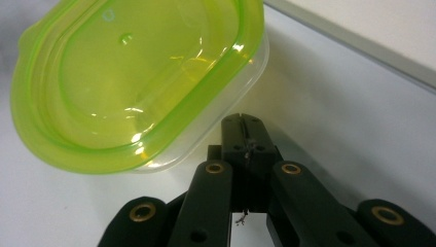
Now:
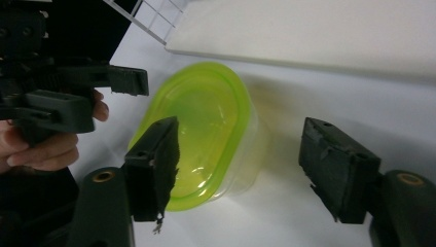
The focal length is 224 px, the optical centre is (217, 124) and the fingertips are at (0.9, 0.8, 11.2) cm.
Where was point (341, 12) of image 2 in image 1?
out of view
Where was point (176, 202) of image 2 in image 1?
[80, 155]
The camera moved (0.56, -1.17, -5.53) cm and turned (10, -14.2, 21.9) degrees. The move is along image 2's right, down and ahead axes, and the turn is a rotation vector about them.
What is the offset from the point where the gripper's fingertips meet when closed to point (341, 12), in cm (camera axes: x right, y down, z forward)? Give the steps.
In image 1: out of view, so can't triangulate
Estimated depth ≈ 16.0 cm
Right of the camera = (x − centre x) × depth ÷ focal length = (341 − 217) × 16.0 ÷ 224 = 8.9 cm
Down from the camera = (y − centre y) × depth ÷ focal length = (12 − 124) × 16.0 ÷ 224 = -8.0 cm
Offset = (right, down, depth) − fingertips = (8.9, -8.0, 16.0) − (0.9, 0.8, 11.2) = (8.0, -8.8, 4.8) cm
Between the fingers? no
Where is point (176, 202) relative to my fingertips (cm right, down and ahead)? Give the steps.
In image 1: (80, 155)
Lens distortion: small
Without the rotation = (80, 155) rotated by (-10, 14.2, -21.9) degrees = (168, 227)
Parallax in y = 227 − 202 = 25 px
Pixels from centre = 227 − 124 = 103 px
Depth = (focal length × move down − pixels from centre × move ahead) ÷ parallax = (224 × (-1.17) − 103 × (-5.53)) ÷ 25 = (-262.08 − (-569.59)) ÷ 25 = 307.51 ÷ 25 = 12.3 cm
Right of the camera = (x − centre x) × depth ÷ focal length = (176 − 217) × 12.3 ÷ 224 = -2.3 cm
Down from the camera = (y − centre y) × depth ÷ focal length = (202 − 124) × 12.3 ÷ 224 = 4.3 cm
Offset = (right, down, depth) − fingertips = (-2.3, 4.3, 12.3) − (0.9, 0.8, 11.2) = (-3.2, 3.5, 1.1) cm
Between the fingers? no
